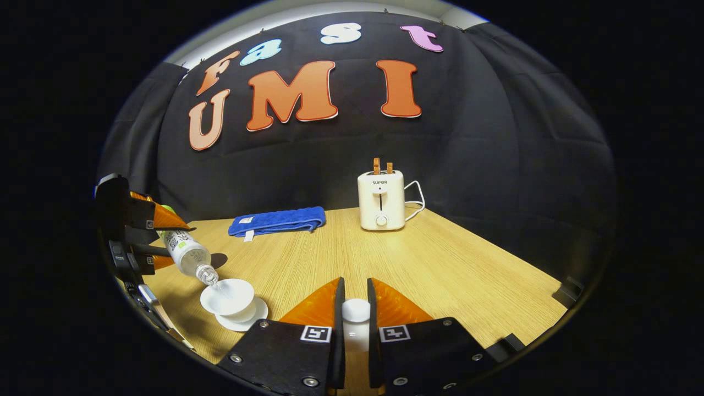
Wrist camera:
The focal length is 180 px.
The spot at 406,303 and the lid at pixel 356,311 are 3.4 cm apart.
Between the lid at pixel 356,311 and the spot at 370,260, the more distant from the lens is the spot at 370,260.
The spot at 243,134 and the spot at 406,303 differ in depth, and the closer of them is the spot at 406,303.
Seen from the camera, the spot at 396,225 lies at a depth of 45.8 cm.
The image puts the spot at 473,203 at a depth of 59.1 cm.
